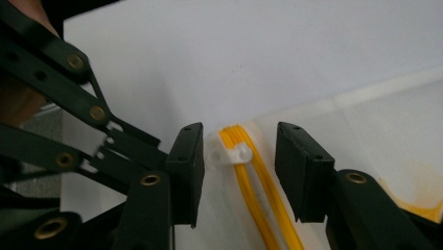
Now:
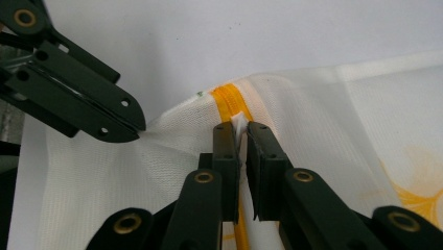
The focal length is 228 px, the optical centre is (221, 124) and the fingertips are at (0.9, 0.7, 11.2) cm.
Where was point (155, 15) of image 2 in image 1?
[165, 66]
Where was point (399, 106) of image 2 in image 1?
[394, 126]
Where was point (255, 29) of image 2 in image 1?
[255, 69]
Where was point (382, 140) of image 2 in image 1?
[383, 159]
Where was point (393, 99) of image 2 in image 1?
[388, 120]
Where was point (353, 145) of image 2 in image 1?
[358, 166]
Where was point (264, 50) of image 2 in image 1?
[266, 87]
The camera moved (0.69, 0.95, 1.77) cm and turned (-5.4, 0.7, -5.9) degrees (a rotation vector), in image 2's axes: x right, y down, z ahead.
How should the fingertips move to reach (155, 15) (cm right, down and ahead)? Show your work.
Same point in image 1: (165, 66)
Lens distortion: small
Corrected for the turn = (165, 66) rotated by (5.4, -0.7, 5.9) degrees = (168, 36)
Parallax in y = 36 − 15 = 21 px
Pixels from centre = 36 − 124 = -88 px
Depth = (focal length × move down − pixels from centre × move ahead) / parallax = (228 × 0.95 − (-88) × 1.77) / 21 = (216.6 − (-155.76)) / 21 = 372.36 / 21 = 17.7 cm
Right of the camera ≈ -5.2 cm
Down from the camera ≈ -8.7 cm
From the fingertips = (right, down, depth) − fingertips = (-5.2, -8.7, 17.7) − (0.9, 0.7, 11.2) = (-6.1, -9.4, 6.5) cm
Between the fingers? no
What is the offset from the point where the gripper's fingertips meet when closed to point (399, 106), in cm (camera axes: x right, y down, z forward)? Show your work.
Same point in image 1: (394, 126)
Lens distortion: small
Corrected for the turn = (394, 126) rotated by (5.4, -0.7, 5.9) degrees = (390, 122)
Parallax in y = 122 − 106 = 16 px
Pixels from centre = 122 − 124 = -2 px
Depth = (focal length × move down − pixels from centre × move ahead) / parallax = (228 × 0.95 − (-2) × 1.77) / 16 = (216.6 − (-3.54)) / 16 = 220.14 / 16 = 13.8 cm
Right of the camera = (x − centre x) × depth / focal length = (399 − 221) × 13.8 / 228 = 10.8 cm
Down from the camera = (y − centre y) × depth / focal length = (106 − 124) × 13.8 / 228 = -1.1 cm
From the fingertips = (right, down, depth) − fingertips = (10.8, -1.1, 13.8) − (0.9, 0.7, 11.2) = (9.9, -1.8, 2.6) cm
Between the fingers? no
